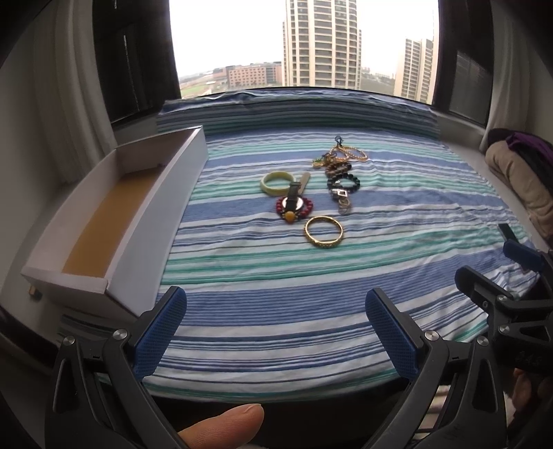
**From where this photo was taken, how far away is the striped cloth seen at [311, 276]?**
approximately 11.6 in

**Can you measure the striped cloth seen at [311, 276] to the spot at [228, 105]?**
approximately 26.1 in

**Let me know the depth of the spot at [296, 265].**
approximately 12.1 in

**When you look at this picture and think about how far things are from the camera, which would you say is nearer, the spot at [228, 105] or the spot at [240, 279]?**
the spot at [240, 279]

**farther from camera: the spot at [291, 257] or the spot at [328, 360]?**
the spot at [291, 257]

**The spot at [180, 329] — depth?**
approximately 9.4 in

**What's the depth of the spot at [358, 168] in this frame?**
approximately 19.7 in

